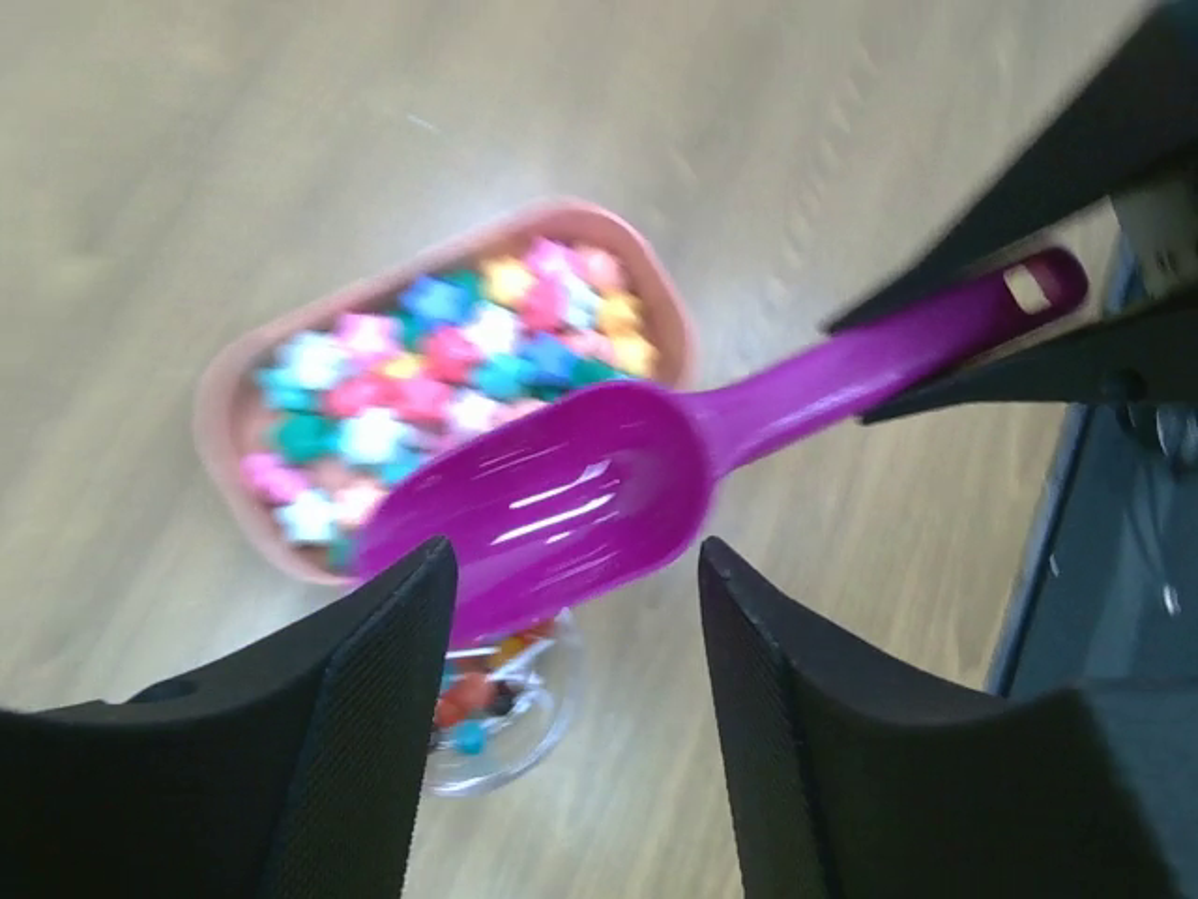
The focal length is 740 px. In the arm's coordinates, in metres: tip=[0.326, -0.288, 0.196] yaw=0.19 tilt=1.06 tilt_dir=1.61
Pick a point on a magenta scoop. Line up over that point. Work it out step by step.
Magenta scoop: pixel (581, 497)
Going straight down, the gripper lands at: (525, 561)
Error right in the image ≈ 0.016 m
Error up in the image ≈ 0.018 m
Image right, in the arm's axes = (cos(yaw), sin(yaw)) = (cos(0.19), sin(0.19)) = (0.982, 0.189)
Image up, in the arm's axes = (-sin(yaw), cos(yaw)) = (-0.189, 0.982)
Move = error right * image right + error up * image up = 0.016 * (0.982, 0.189) + 0.018 * (-0.189, 0.982) = (0.012, 0.021) m
Goal = tip + move = (0.326, -0.288) + (0.012, 0.021) = (0.338, -0.267) m
Distance to move = sqrt(0.012^2 + 0.021^2) = 0.024 m
Lined up already (within 0.02 m)? 0.024 >= 0.02, so no
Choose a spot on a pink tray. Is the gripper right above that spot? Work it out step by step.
Pink tray: pixel (231, 412)
Going straight down, the gripper lands at: (525, 561)
Error right in the image ≈ -0.106 m
Error up in the image ≈ 0.062 m
Image right, in the arm's axes = (cos(yaw), sin(yaw)) = (cos(0.19), sin(0.19)) = (0.982, 0.189)
Image up, in the arm's axes = (-sin(yaw), cos(yaw)) = (-0.189, 0.982)
Move = error right * image right + error up * image up = -0.106 * (0.982, 0.189) + 0.062 * (-0.189, 0.982) = (-0.116, 0.041) m
Goal = tip + move = (0.326, -0.288) + (-0.116, 0.041) = (0.210, -0.247) m
Distance to move = sqrt((-0.116)^2 + 0.041^2) = 0.123 m
Lined up (within 0.02 m)? 0.123 >= 0.02, so no
